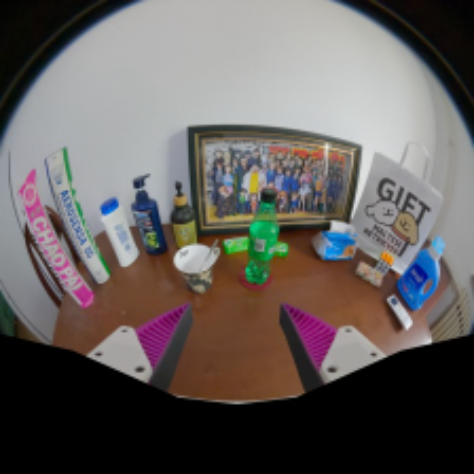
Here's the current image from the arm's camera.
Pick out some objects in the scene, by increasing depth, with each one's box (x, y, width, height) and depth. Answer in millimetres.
- green soda bottle: [245, 188, 34, 96]; 361 mm
- white bottle: [102, 197, 38, 70]; 412 mm
- dark blue pump bottle: [131, 174, 36, 80]; 440 mm
- patterned paper cup: [174, 243, 46, 51]; 450 mm
- red coaster: [239, 267, 34, 25]; 477 mm
- blue tissue pack: [313, 231, 42, 29]; 517 mm
- framed group photo: [188, 125, 174, 110]; 581 mm

